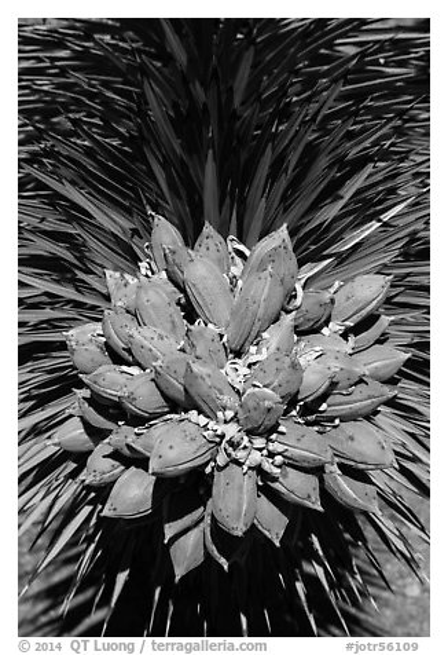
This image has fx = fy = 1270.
the cluster of buds - width - 28.2 cm
the cluster of buds z distance from camera - 100.2 cm
